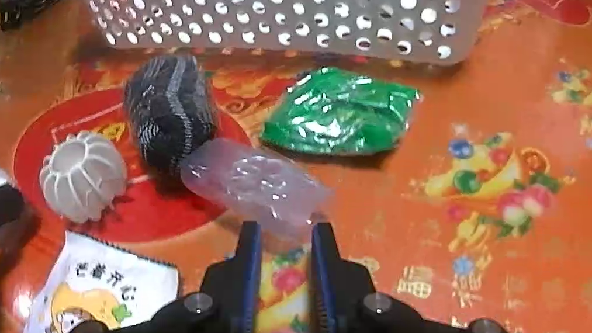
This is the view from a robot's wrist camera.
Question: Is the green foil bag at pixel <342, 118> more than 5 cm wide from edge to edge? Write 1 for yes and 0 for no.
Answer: 1

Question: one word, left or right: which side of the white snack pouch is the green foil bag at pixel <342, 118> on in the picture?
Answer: Right.

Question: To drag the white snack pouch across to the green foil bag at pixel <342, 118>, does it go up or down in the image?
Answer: Up.

